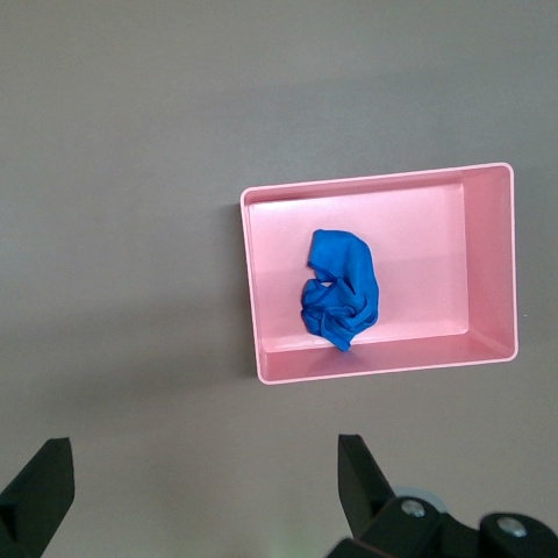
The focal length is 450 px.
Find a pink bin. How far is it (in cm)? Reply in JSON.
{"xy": [437, 227], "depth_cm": 62.5}
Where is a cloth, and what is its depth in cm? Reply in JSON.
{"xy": [342, 297], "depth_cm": 62.1}
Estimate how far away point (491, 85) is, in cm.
59.7
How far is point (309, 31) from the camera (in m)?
0.59
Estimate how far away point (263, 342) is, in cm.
65.5
